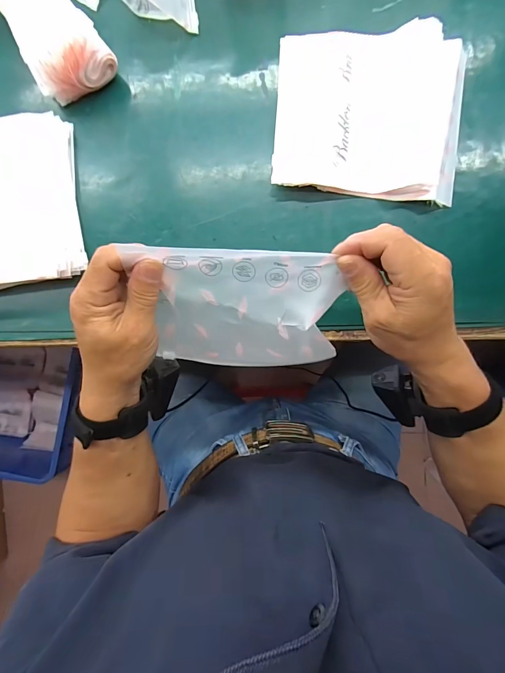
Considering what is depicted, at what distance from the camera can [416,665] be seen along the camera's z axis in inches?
6.55

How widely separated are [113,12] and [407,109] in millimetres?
381

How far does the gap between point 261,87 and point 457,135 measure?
0.778 feet

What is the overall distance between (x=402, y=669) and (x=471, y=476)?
7.52 inches

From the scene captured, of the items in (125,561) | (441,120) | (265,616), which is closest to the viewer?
(265,616)

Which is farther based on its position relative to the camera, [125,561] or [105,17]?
[105,17]

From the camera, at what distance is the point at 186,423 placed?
1.814 ft

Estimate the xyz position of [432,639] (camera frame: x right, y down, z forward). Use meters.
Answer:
(0.097, 0.164, 0.180)

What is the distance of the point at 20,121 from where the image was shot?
15.65 inches

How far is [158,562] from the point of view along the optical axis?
253mm

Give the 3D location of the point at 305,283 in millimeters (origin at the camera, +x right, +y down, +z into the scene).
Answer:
(43, -43, 274)

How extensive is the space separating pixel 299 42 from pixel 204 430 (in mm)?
538

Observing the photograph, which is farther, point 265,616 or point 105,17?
point 105,17

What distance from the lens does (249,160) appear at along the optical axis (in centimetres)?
39.7

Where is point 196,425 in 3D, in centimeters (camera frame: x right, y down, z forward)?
(-9.2, 14.6, 54.7)

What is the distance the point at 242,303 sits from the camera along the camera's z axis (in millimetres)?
274

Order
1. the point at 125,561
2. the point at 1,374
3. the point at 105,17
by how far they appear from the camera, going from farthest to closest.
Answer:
the point at 1,374 → the point at 105,17 → the point at 125,561

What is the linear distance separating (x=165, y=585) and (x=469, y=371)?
0.930ft

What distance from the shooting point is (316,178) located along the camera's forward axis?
380 millimetres

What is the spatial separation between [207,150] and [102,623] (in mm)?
445

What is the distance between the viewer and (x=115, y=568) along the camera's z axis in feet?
0.832

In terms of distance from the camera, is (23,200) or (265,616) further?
(23,200)

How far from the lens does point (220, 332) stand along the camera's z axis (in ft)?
0.963
